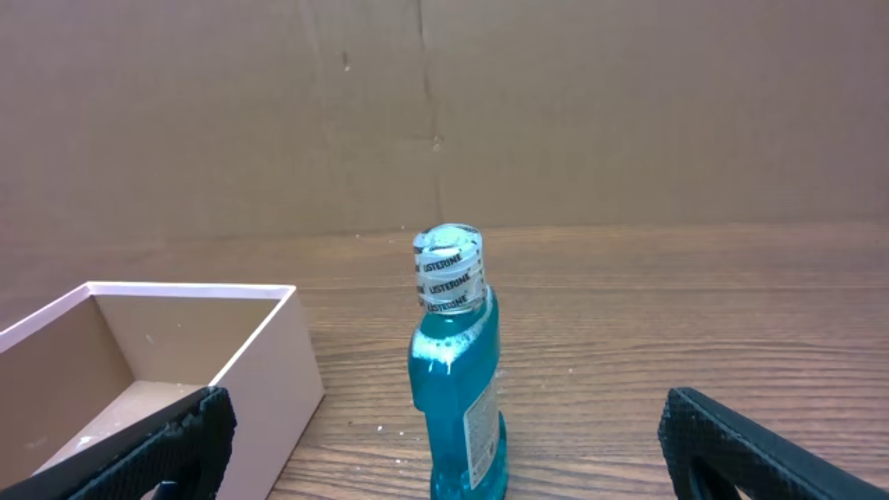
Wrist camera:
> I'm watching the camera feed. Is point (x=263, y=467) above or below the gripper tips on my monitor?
below
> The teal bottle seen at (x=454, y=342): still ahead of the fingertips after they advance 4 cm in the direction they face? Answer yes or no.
yes
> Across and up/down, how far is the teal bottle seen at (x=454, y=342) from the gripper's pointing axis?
right: 0.6 cm; down: 4.7 cm
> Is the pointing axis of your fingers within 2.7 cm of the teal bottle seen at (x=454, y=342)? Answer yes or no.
no
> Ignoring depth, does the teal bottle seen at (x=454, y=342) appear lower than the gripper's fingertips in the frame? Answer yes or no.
no
